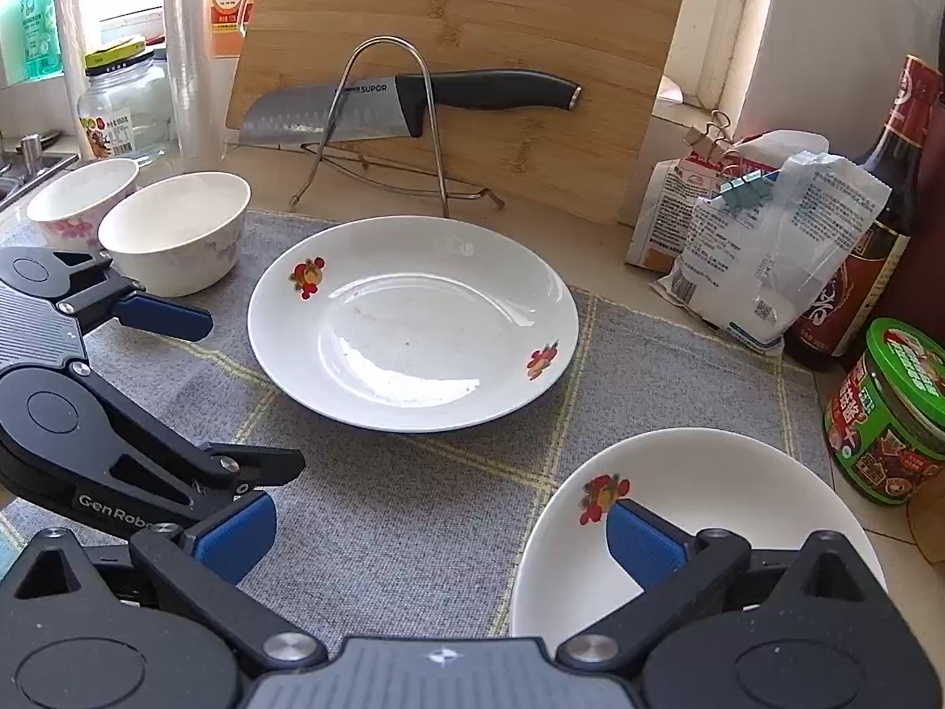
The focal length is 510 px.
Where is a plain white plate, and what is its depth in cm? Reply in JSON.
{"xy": [397, 322], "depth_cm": 29.8}
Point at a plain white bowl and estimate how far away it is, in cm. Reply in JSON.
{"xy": [175, 210], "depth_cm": 33.0}
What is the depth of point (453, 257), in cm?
32.7
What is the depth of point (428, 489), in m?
0.23
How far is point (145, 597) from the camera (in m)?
0.08
